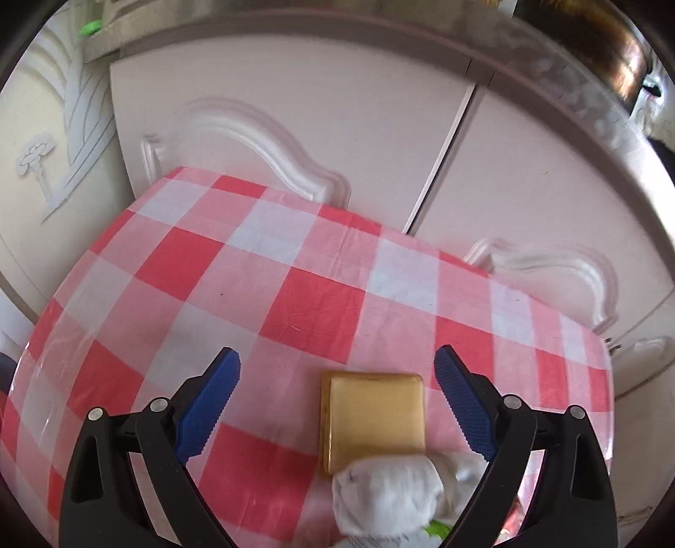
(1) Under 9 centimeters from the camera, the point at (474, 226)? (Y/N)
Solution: N
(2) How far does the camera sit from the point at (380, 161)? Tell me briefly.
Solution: Around 18.9 centimeters.
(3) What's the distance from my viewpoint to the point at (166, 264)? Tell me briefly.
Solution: 16.0 centimeters, roughly.
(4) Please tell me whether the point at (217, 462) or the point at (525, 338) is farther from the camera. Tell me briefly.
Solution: The point at (525, 338), I'd say.
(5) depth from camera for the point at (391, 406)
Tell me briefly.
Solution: Roughly 12.4 centimeters.
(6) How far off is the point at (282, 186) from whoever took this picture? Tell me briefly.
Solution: It's roughly 22.8 centimeters from the lens.
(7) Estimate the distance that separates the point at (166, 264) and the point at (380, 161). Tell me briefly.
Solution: That's roughly 18.2 centimeters.
